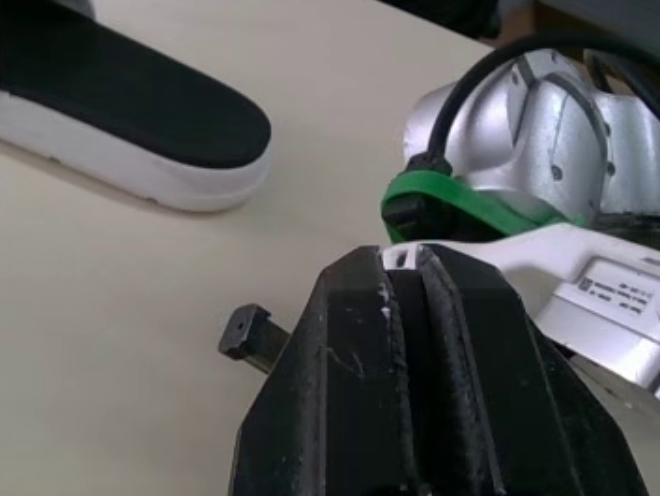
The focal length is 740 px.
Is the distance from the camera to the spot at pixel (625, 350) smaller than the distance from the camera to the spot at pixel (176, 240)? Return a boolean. True
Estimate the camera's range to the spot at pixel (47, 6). About 14 in.
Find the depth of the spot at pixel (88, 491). About 8 in.
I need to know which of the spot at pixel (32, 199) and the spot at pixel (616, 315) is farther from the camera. The spot at pixel (32, 199).
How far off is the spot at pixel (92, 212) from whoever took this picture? About 12 in.
